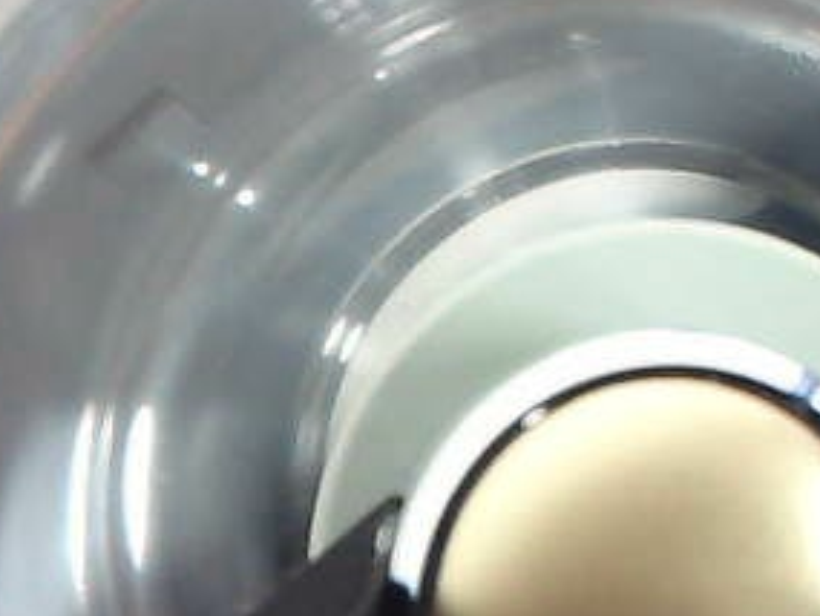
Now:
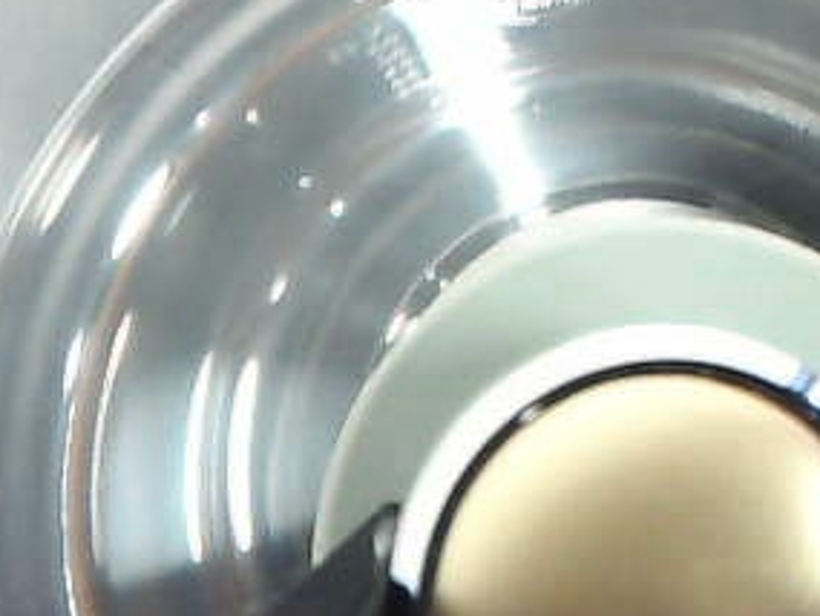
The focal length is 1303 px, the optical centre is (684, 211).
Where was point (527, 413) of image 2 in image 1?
moved
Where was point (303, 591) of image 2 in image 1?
on the gripper
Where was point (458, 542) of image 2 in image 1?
moved
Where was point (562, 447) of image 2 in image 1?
moved
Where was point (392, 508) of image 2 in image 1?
on the gripper
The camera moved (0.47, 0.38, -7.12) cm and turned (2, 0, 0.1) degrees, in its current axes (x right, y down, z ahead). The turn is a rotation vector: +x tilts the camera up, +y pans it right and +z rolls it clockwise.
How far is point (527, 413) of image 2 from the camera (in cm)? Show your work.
In image 1: it moved, so can't triangulate
Estimated depth ≈ 10.4 cm
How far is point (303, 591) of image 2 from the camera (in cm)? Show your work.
In image 1: it moves with the camera, so can't triangulate
Estimated depth ≈ 9.9 cm
